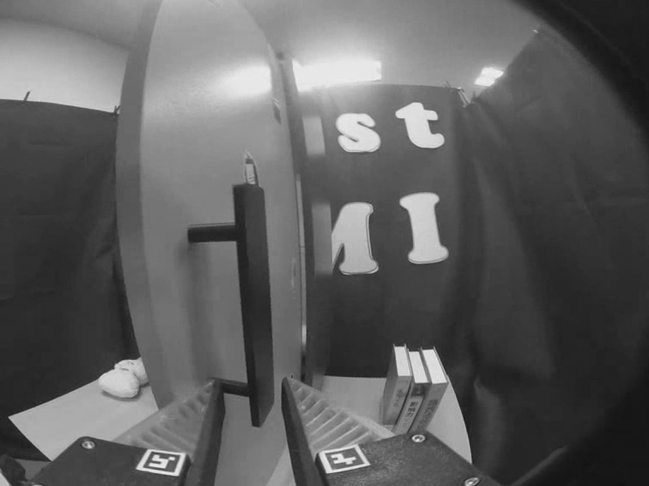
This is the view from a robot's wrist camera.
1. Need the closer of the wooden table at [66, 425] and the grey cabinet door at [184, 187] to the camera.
the grey cabinet door
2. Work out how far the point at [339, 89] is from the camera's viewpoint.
113.6 centimetres
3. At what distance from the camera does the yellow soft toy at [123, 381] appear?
55.4 centimetres
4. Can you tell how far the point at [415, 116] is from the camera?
111.7 centimetres
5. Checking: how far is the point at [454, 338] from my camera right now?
103.8 centimetres
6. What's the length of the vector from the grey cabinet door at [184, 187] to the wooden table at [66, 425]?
85.0 centimetres
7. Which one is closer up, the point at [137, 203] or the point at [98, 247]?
the point at [137, 203]
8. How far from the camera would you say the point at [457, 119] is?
109.6 centimetres
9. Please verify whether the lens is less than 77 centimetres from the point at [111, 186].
no
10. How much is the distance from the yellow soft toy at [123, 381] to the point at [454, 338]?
121.9 centimetres
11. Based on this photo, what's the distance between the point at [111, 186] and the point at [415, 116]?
150.0 centimetres
